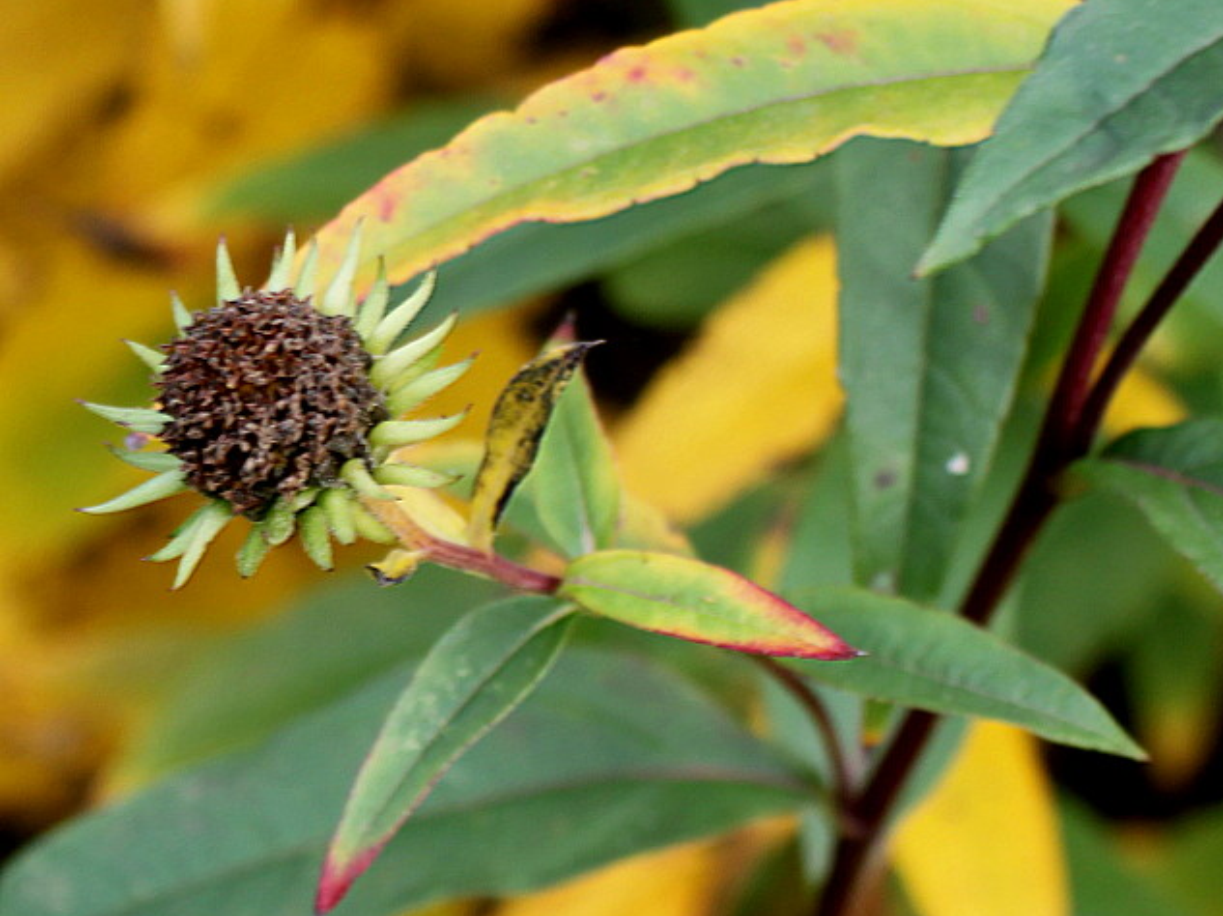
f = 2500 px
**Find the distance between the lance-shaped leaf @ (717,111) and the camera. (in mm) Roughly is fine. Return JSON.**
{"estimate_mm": 154}

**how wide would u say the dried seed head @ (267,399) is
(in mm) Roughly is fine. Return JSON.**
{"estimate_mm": 13}

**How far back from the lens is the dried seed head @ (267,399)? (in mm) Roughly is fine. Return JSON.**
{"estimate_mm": 142}

